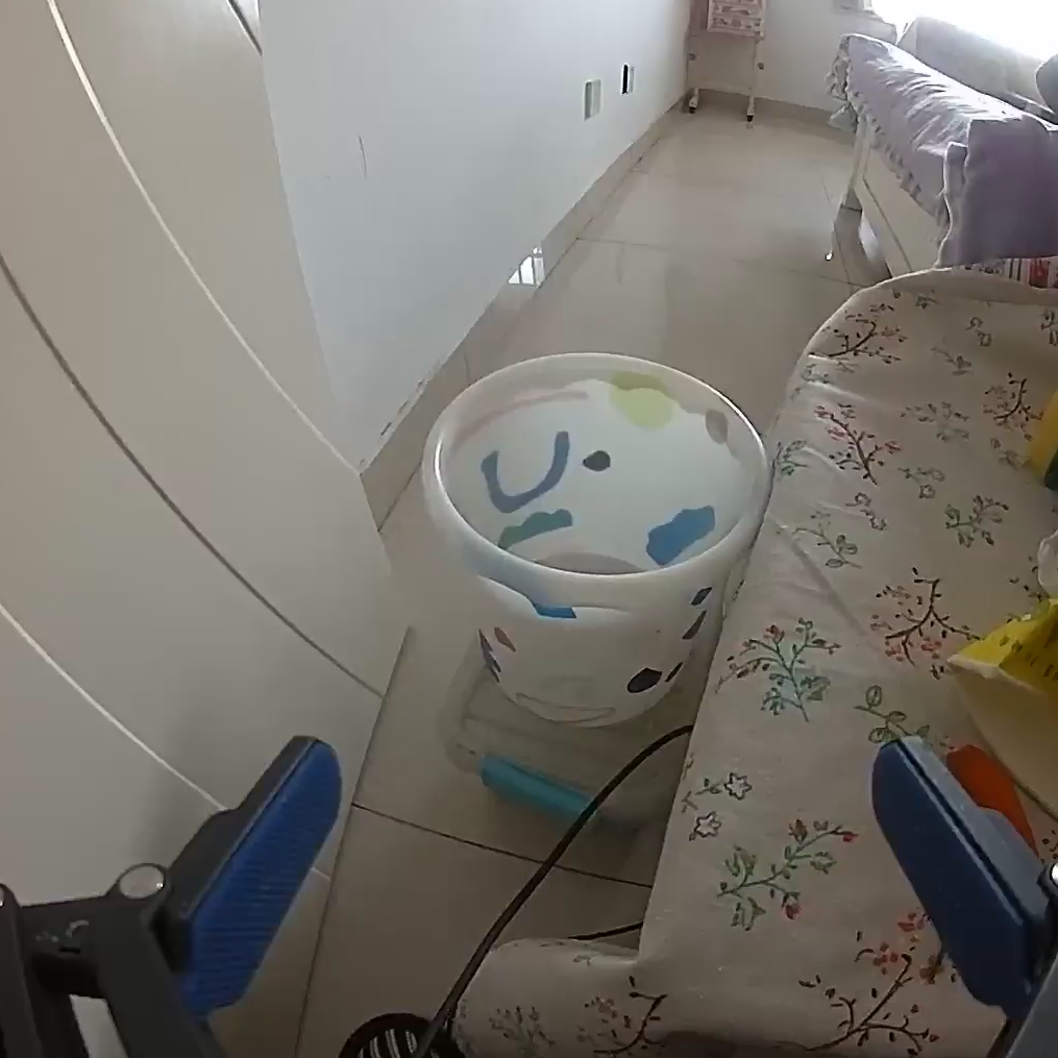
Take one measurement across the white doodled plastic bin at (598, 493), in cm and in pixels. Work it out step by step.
Actual size ≈ 22.2 cm
Edges: (551, 356), (672, 683)
Apparent size = √((672 − 551)² + (683 − 356)²) = 349 px
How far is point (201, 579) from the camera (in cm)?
28.7
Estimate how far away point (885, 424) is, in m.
0.345
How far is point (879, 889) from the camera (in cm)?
18.9
